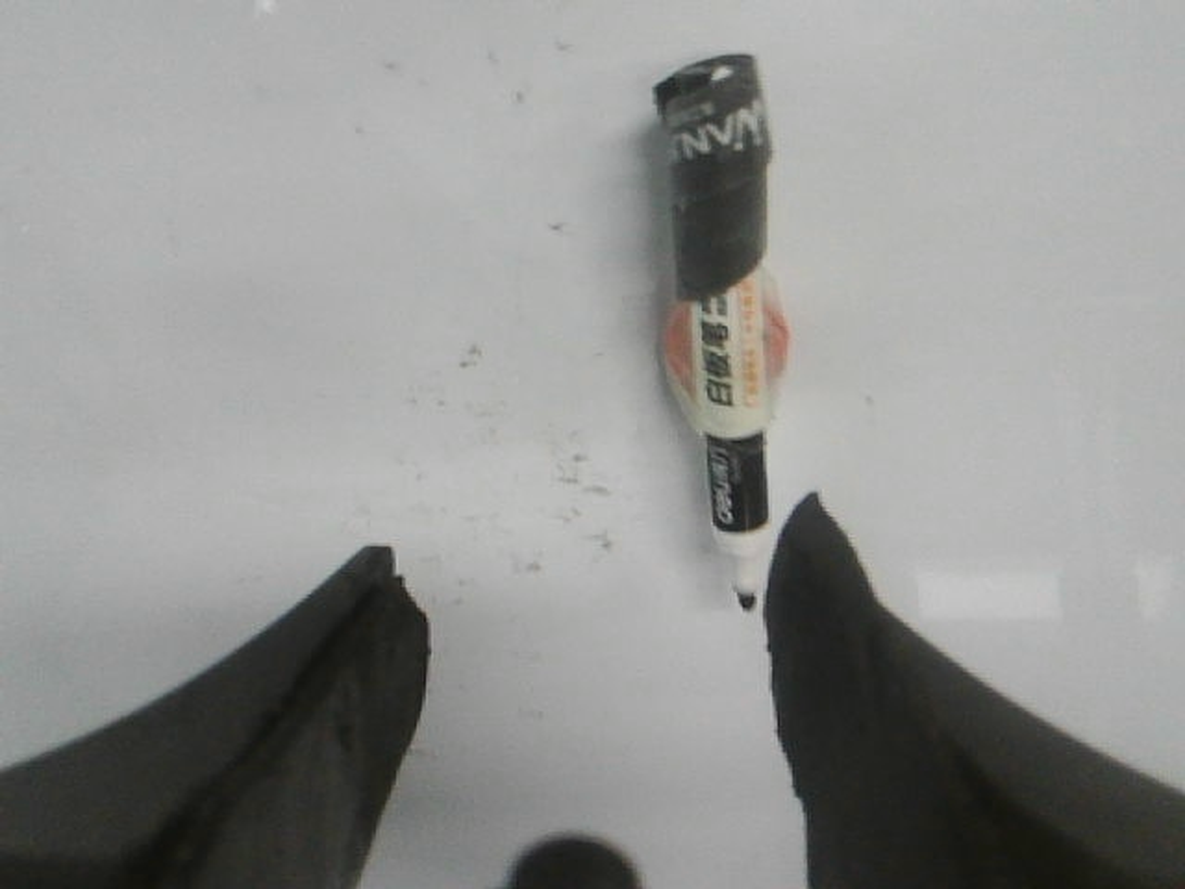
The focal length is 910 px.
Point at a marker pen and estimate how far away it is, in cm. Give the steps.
Position in the image: (726, 338)
Edges: (663, 334), (787, 330)
Size in pixels = √((787 - 663)² + (334 - 330)²) = 124 px
Real size ≈ 2.9 cm
Depth = focal length × real size / size in pixels = 910 × 2.9 / 124 = 21.3 cm
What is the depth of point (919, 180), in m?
0.20
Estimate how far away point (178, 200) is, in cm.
21.8
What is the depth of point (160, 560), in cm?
26.8
